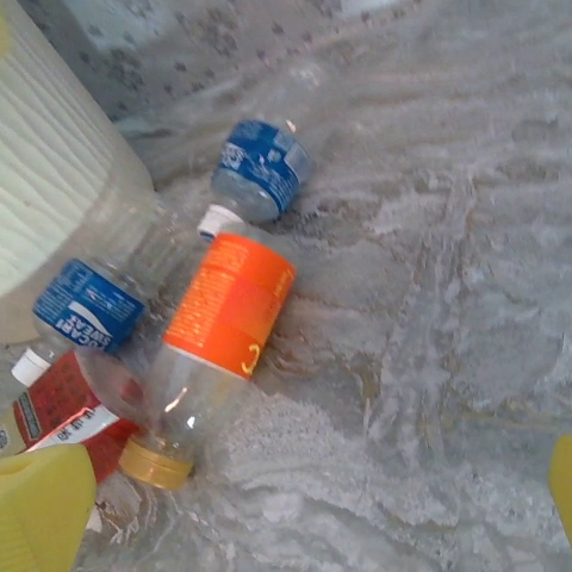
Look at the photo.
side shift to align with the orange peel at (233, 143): No orange peel in this image
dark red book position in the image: No dark red book visible
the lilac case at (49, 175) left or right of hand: No lilac case visible
